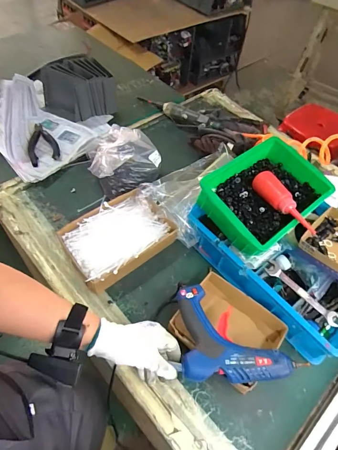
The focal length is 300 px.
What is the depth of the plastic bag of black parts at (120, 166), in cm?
68.2
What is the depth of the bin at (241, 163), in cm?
62.7
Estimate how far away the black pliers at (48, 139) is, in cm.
80.3
